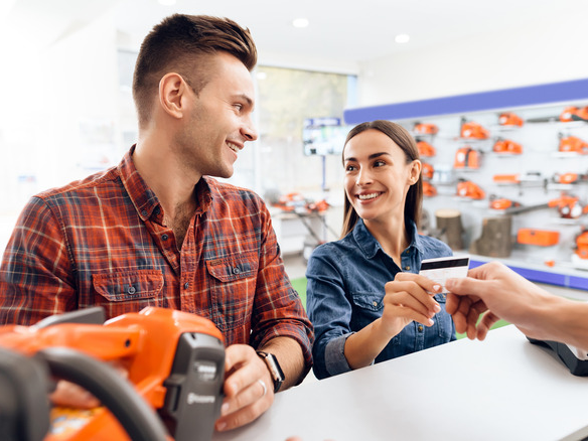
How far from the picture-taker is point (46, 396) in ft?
1.37

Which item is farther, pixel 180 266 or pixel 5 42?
pixel 5 42

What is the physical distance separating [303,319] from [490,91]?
17.8 ft

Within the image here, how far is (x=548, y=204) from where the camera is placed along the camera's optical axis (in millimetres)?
5851

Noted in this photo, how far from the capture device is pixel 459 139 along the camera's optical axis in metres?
6.74

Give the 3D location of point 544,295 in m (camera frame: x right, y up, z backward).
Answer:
(0.55, -0.17, -1.03)

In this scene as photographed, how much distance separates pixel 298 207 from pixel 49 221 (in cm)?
573

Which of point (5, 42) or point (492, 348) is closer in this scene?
point (492, 348)

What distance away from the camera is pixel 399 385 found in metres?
1.19

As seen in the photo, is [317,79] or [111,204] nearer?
[111,204]

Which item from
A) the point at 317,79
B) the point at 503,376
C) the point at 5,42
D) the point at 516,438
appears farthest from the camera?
the point at 317,79

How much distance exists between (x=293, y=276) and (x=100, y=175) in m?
5.24

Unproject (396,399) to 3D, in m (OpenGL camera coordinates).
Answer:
(0.24, -0.42, -1.11)

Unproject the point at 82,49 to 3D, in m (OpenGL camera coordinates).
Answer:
(-2.64, 2.13, -6.01)

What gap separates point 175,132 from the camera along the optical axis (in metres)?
1.47

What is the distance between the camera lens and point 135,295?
131 centimetres

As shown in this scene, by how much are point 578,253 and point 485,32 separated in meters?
3.56

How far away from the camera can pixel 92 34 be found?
6.09 meters

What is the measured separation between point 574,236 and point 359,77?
505 cm

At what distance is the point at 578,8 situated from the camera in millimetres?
5819

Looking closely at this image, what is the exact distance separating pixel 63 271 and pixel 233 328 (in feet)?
1.69

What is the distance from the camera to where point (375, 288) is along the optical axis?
1749 millimetres

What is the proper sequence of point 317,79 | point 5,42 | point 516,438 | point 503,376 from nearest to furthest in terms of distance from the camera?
point 516,438 < point 503,376 < point 5,42 < point 317,79
